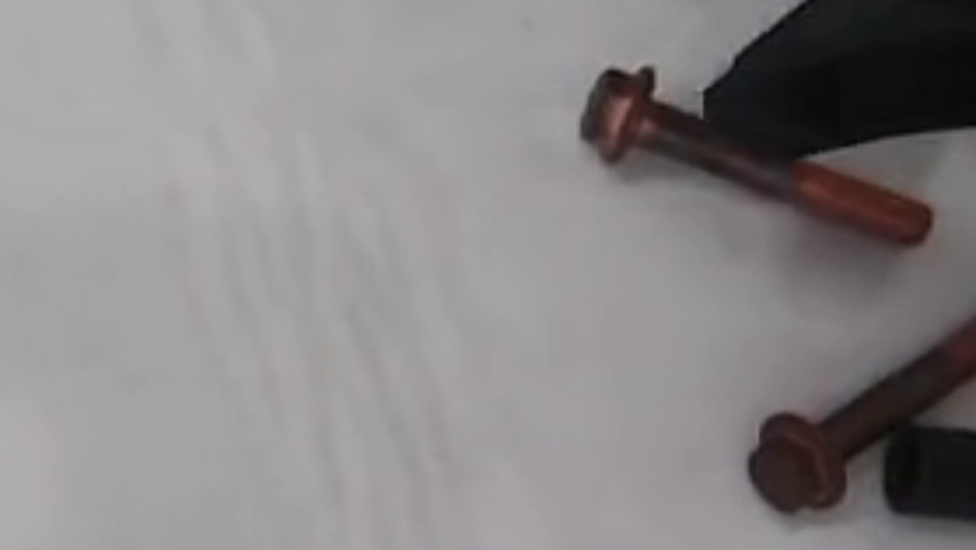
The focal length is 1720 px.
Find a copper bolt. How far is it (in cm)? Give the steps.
Position in the image: (624, 120)
Edges: (588, 103), (926, 203)
Apparent size = sqrt((926 - 588)**2 + (203 - 103)**2) = 352 px
True size ~ 7.3 cm
Depth = focal length * true size / apparent size = 1720 * 7.3 / 352 = 35.7 cm
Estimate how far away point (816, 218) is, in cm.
35.6
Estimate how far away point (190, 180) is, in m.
0.336
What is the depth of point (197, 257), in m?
0.330
